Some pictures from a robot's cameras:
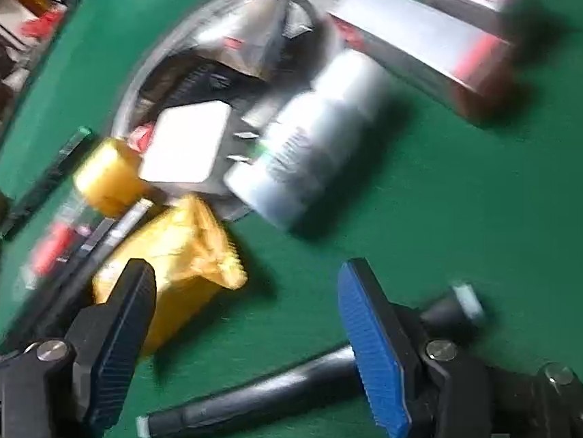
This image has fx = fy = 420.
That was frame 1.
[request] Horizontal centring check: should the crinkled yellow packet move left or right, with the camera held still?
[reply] right
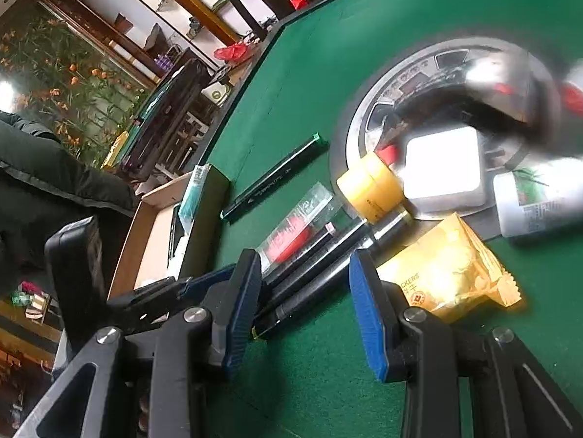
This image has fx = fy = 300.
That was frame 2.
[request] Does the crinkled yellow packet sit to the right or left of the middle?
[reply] right
